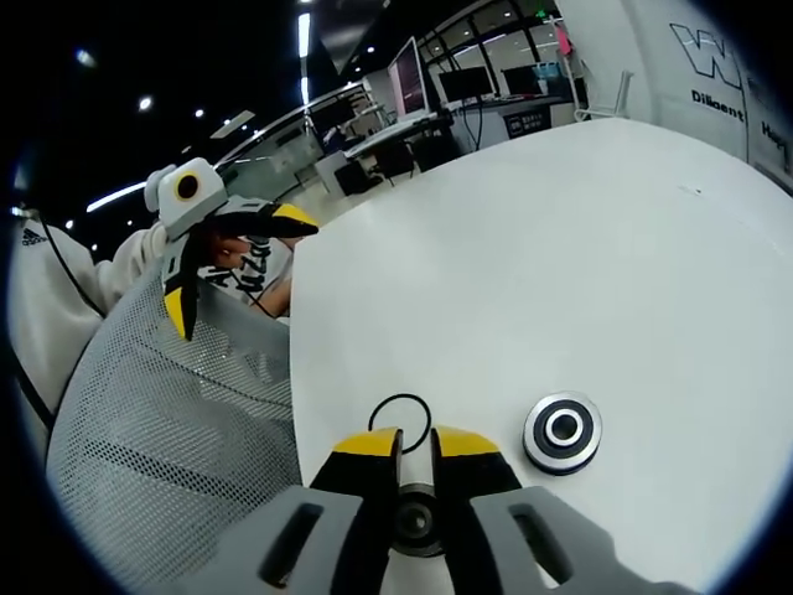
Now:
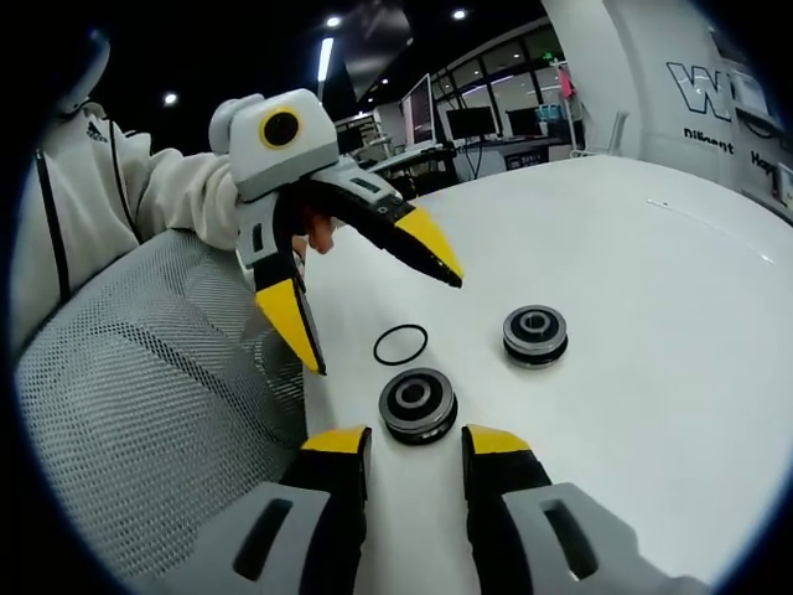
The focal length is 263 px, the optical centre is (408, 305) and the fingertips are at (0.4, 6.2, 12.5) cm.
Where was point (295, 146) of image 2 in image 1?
[198, 196]
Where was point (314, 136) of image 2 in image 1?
[208, 188]
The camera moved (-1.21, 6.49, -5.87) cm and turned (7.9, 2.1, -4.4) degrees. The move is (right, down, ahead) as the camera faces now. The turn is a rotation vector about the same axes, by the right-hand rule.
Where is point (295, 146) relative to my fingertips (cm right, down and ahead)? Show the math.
In image 1: (198, 196)
Lens distortion: too large to triangulate
Estimated depth: about 13.6 cm
Right of the camera: about -7.3 cm
Down from the camera: about -10.3 cm
From the fingertips = (right, down, depth) - fingertips = (-7.3, -10.3, 13.6) - (0.4, 6.2, 12.5) = (-7.7, -16.5, 1.1) cm
Between the fingers? no
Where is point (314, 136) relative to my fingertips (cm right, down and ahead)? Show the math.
In image 1: (208, 188)
Lens distortion: too large to triangulate
Estimated depth: about 13.9 cm
Right of the camera: about -6.2 cm
Down from the camera: about -11.1 cm
From the fingertips = (right, down, depth) - fingertips = (-6.2, -11.1, 13.9) - (0.4, 6.2, 12.5) = (-6.6, -17.3, 1.4) cm
Between the fingers? no
